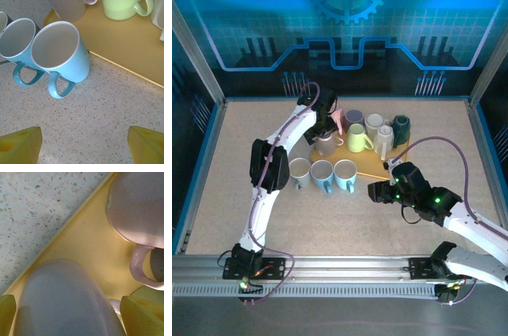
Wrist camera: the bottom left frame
fingers -> the pink mug @ column 147, row 202: lateral, vertical, depth, in cm? No need to be exact.
right: 5cm, then up: 6cm, then forward: 3cm
